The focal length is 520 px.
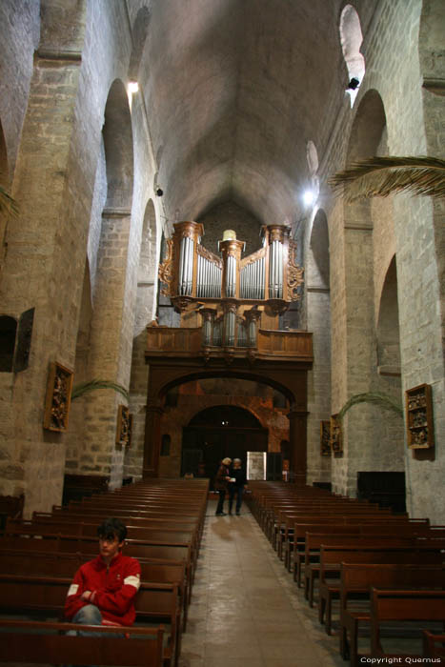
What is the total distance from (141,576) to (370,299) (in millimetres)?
9694

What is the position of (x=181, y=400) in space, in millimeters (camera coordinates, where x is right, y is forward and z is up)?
(-1654, 21000, -2712)

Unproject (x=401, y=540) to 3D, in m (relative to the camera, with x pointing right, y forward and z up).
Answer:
(1.77, 5.14, -2.05)

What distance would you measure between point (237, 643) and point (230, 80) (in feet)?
53.4

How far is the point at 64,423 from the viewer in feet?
24.3

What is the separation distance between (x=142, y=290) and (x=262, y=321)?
4014 mm

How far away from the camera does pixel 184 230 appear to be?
17.5 m

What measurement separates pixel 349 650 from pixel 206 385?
17946mm

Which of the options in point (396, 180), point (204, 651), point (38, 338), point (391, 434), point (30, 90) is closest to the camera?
point (204, 651)

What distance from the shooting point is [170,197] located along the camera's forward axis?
1909 centimetres

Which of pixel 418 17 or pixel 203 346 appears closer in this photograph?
pixel 418 17

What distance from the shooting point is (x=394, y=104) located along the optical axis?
9055 millimetres

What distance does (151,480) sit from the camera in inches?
546

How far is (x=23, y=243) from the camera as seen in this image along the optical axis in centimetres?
707

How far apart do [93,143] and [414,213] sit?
5.33 meters

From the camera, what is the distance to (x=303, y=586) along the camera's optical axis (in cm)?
564

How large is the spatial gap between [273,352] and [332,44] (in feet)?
27.5

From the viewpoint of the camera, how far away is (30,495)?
6.43m

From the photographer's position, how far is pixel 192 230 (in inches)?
688

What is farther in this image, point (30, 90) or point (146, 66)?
point (146, 66)

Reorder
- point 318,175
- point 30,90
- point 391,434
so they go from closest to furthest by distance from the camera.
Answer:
point 30,90
point 391,434
point 318,175

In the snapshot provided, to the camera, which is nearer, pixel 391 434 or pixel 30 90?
pixel 30 90

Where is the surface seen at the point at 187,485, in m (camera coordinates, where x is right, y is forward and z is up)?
(-0.84, 12.38, -3.62)
